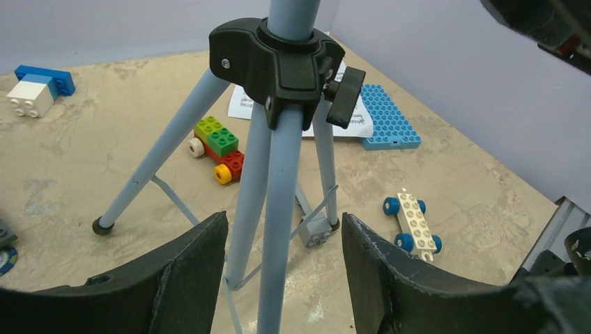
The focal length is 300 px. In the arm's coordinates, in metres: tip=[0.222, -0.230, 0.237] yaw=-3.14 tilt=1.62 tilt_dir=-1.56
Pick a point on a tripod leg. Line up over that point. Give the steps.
Tripod leg: at (278, 229)
Where the gripper would land: (284, 218)
Gap right in the picture: about -0.003 m
Gap up in the picture: about -0.010 m
Picture right, in the arm's axes = (cos(yaw), sin(yaw)) = (cos(-3.14), sin(-3.14)) = (-1.000, -0.002)
Picture up, in the arm's axes = (-sin(yaw), cos(yaw)) = (0.002, -1.000)
Move = gap right * picture right + gap up * picture up = -0.003 * (-1.000, -0.002) + (-0.010) * (0.002, -1.000) = (0.003, 0.010) m
New position = tip + move = (0.222, -0.230) + (0.003, 0.010) = (0.225, -0.220) m
Distance to move = sqrt(0.003^2 + 0.010^2) = 0.010 m
Lined up to begin with (within 0.02 m)? 0.010 < 0.02, so yes
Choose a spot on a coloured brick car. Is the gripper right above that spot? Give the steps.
Coloured brick car: at (216, 142)
Where the gripper would land: (284, 218)
Gap right in the picture: about -0.070 m
Gap up in the picture: about 0.232 m
Picture right, in the arm's axes = (cos(yaw), sin(yaw)) = (cos(-3.14), sin(-3.14)) = (-1.000, -0.002)
Picture up, in the arm's axes = (-sin(yaw), cos(yaw)) = (0.002, -1.000)
Move = gap right * picture right + gap up * picture up = -0.070 * (-1.000, -0.002) + 0.232 * (0.002, -1.000) = (0.070, -0.232) m
New position = tip + move = (0.222, -0.230) + (0.070, -0.232) = (0.292, -0.462) m
Distance to move = sqrt(0.070^2 + (-0.232)^2) = 0.242 m
Lined up (within 0.02 m)? 0.242 >= 0.02, so no
